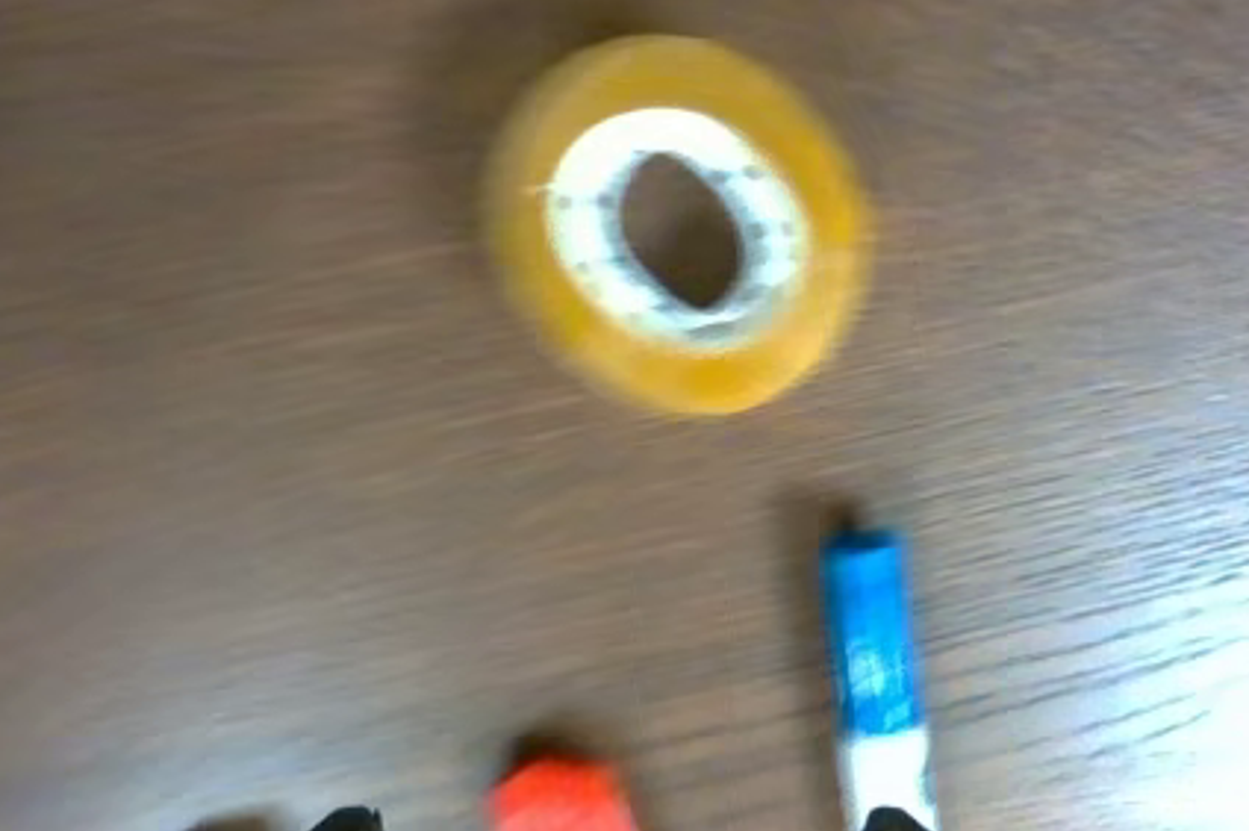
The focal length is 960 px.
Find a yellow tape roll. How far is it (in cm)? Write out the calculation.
Position in the image: (652, 95)
Opposite edges: (538, 83), (817, 362)
Span in the image = sqrt((817 - 538)^2 + (362 - 83)^2) = 395 px
Physical span ≈ 6.0 cm
Distance from the camera = focal length * physical span / span in the image = 960 * 6.0 / 395 = 14.6 cm
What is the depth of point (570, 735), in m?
0.195
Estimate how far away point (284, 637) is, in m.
0.187
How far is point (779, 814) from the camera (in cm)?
20.2
